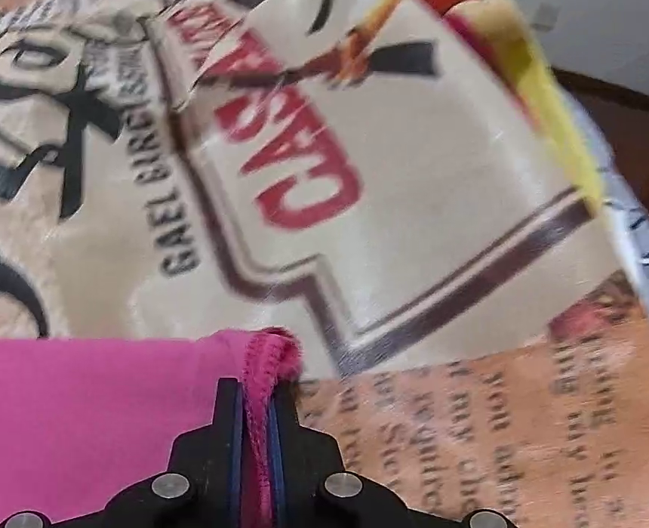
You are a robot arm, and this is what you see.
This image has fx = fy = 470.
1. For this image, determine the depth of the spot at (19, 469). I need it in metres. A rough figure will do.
Around 0.09 metres.
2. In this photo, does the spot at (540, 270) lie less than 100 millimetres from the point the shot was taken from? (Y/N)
N
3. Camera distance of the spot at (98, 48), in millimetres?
Maybe 197 millimetres.
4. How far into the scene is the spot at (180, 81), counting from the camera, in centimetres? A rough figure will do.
I'd say 20 centimetres.
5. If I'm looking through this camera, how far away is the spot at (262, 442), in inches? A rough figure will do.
Maybe 4 inches.
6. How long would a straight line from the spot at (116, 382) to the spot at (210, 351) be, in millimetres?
It comes to 28 millimetres.
